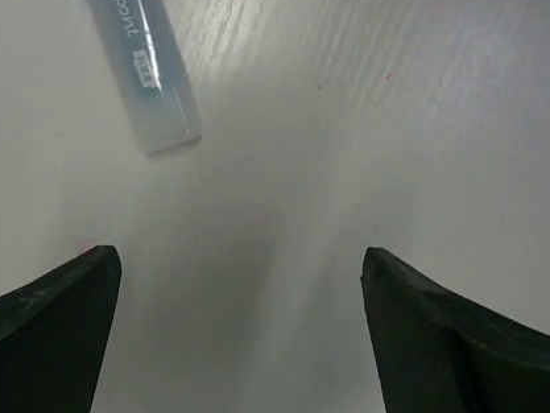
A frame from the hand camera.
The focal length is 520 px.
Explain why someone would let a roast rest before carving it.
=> Resting lets the juices settle back into the meat, so less runs out when it is cut.
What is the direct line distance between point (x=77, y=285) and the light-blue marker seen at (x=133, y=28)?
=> 102 millimetres
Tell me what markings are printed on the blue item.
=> It has white lettering and a small white barcode patch.
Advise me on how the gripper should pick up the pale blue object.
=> Line the jaws up across its narrow width and close them gently on its sides.
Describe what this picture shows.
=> A pale blue, elongated object with a printed label lies on a light grey surface, with two dark gripper fingers reaching in from the lower corners.
